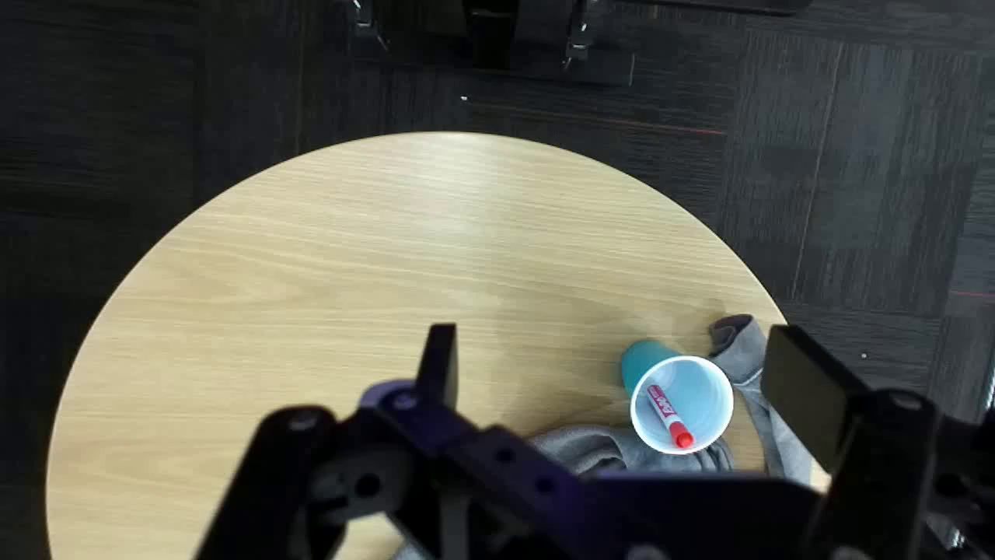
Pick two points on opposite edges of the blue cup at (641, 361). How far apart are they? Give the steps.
Actual span ≈ 5.8 cm
Edges: (621, 379), (661, 344)
Span in the image = sqrt((661 - 621)^2 + (379 - 344)^2) = 53 px
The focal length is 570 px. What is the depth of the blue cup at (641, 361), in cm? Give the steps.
Depth = focal length * actual span / span in the image = 570 * 5.8 / 53 = 62.4 cm
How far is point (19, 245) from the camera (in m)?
1.377
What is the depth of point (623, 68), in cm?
135.9
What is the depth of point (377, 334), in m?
0.634
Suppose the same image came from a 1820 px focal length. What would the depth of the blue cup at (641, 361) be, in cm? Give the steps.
Depth = focal length * actual span / span in the image = 1820 * 5.8 / 53 = 199.2 cm
